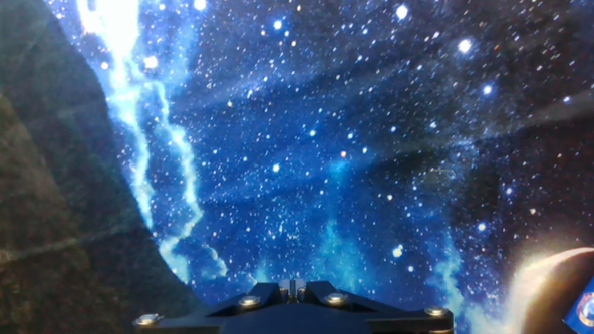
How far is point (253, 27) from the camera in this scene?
32.1 cm

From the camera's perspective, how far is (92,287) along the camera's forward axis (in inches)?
13.89

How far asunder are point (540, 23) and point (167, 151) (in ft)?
0.951

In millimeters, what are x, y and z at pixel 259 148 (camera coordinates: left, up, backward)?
(28, 14, -339)

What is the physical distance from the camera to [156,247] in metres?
0.350

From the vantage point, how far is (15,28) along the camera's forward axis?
0.311 meters

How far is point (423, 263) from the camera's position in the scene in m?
0.367

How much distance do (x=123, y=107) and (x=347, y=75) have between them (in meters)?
0.163

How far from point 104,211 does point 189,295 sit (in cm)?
9.2

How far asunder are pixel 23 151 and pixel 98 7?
4.59 inches

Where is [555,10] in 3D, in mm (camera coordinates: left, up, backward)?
(-189, 114, -330)

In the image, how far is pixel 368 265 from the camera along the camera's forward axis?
0.364 meters

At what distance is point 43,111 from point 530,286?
0.399 metres

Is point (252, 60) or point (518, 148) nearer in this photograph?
point (252, 60)

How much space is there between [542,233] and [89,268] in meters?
0.357

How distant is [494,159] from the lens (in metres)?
0.349

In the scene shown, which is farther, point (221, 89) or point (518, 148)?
point (518, 148)

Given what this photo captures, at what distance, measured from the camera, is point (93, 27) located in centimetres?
31.4

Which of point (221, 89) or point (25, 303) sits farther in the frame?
point (25, 303)

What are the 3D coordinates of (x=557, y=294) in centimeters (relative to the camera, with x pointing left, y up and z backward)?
(-21.7, -10.6, -37.9)

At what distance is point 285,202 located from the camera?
13.74 inches
